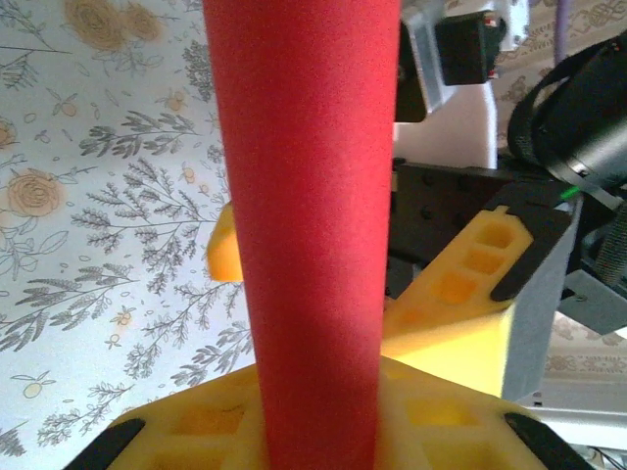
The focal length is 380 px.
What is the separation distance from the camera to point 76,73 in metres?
0.264

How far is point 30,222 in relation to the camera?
8.99 inches

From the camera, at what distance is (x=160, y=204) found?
30.4 centimetres

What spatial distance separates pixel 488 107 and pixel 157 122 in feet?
0.852

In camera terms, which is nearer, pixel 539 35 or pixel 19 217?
pixel 19 217

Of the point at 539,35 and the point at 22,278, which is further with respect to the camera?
the point at 539,35

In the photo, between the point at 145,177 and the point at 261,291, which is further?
the point at 145,177

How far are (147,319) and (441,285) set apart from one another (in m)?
0.242

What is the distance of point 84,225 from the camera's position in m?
0.254

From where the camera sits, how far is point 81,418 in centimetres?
23.6

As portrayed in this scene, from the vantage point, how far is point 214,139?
0.361 m

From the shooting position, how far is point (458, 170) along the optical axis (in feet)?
0.499

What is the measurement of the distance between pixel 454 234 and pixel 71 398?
243mm

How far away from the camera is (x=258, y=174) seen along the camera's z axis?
4.0cm

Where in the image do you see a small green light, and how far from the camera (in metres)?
(567,194), 0.122 metres

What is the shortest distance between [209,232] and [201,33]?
0.195m

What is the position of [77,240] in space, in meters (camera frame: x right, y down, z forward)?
(-0.157, 0.003, 0.249)

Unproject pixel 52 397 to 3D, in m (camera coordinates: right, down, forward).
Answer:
(-0.157, 0.096, 0.225)
